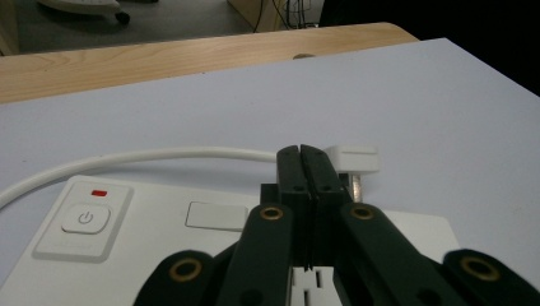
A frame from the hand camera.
the power button at column 87, row 216, width
(Unit: mm) Answer: 18
What's the camera's distance to the power button at column 87, row 216? (Unit: mm) Answer: 124
